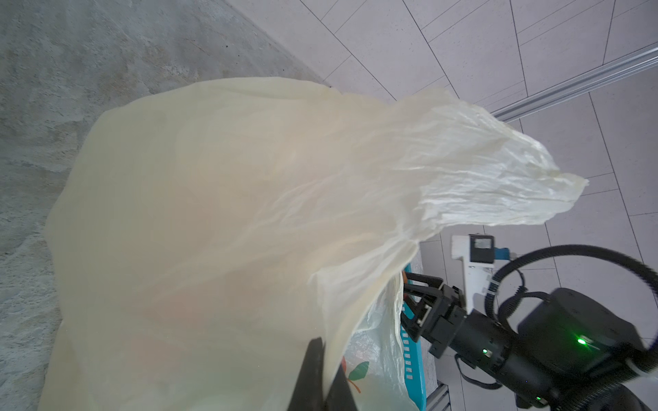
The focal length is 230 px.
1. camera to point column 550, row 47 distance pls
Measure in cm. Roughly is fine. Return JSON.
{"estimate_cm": 50}
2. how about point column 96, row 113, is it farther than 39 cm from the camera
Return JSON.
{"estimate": false}
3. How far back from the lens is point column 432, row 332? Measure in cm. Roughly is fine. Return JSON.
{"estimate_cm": 30}
